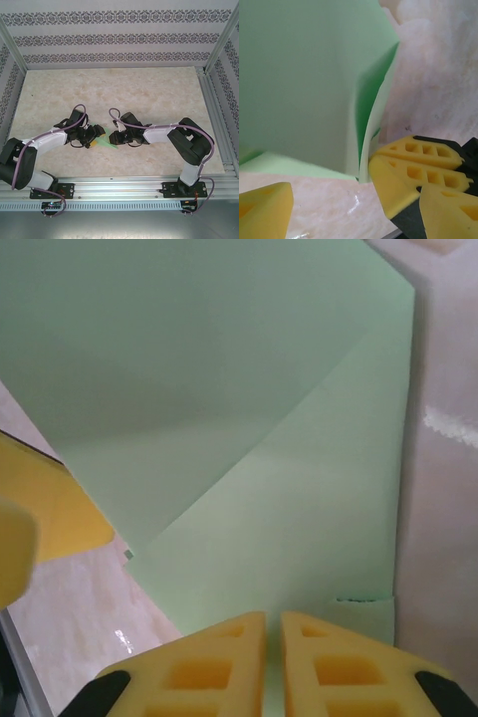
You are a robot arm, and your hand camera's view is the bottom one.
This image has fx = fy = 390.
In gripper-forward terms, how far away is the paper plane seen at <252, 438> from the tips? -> around 3.6 cm
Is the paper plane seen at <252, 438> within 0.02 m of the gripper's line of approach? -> no
